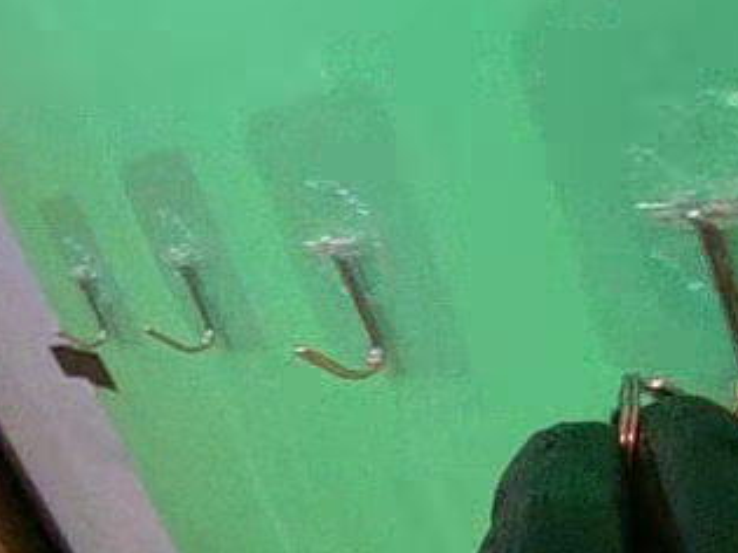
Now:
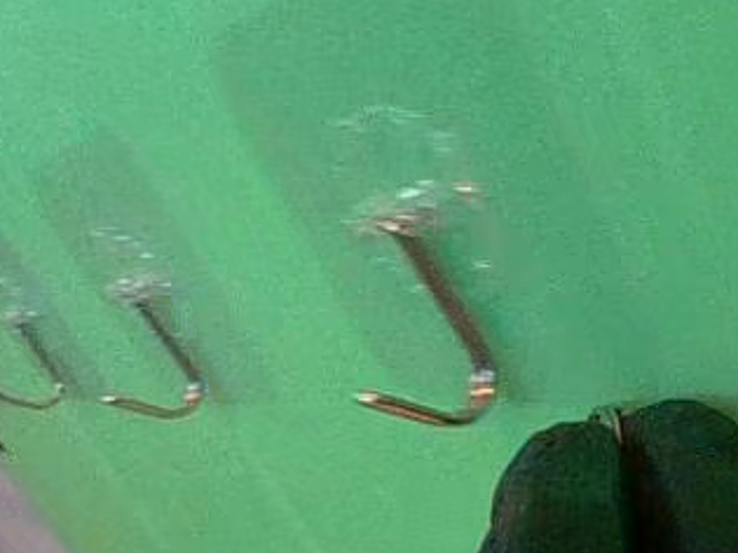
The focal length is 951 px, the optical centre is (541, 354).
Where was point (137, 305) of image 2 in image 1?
[332, 262]
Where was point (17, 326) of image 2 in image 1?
[178, 268]
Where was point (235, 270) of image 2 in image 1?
[469, 239]
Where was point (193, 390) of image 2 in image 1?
[375, 354]
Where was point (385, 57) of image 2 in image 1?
out of view
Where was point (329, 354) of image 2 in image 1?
[555, 338]
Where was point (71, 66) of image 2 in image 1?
[341, 14]
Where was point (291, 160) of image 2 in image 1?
[583, 133]
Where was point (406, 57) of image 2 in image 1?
out of view
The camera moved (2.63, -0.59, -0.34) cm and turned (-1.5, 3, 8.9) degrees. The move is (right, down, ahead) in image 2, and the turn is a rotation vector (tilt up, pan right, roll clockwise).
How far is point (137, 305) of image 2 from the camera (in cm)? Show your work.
In image 1: (332, 262)
Lens distortion: small
With the camera's turn undone = (332, 262) rotated by (1.5, -3, -8.9) degrees = (265, 273)
Disparity in x = 265 − 137 = 128 px
Pixels from centre = 265 − 541 = -276 px
Depth = (focal length × move right − pixels from centre × move ahead) / disparity = (951 × 2.63 − (-276) × (-0.34)) / 128 = (2501.13 − 93.84) / 128 = 2407.29 / 128 = 18.8 cm
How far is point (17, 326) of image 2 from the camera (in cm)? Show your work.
In image 1: (178, 268)
Lens distortion: small
With the camera's turn undone = (178, 268) rotated by (1.5, -3, -8.9) degrees = (108, 303)
Disparity in x = 108 − 17 = 91 px
Pixels from centre = 108 − 541 = -433 px
Depth = (focal length × move right − pixels from centre × move ahead) / disparity = (951 × 2.63 − (-433) × (-0.34)) / 91 = (2501.13 − 147.22) / 91 = 2353.91 / 91 = 25.9 cm
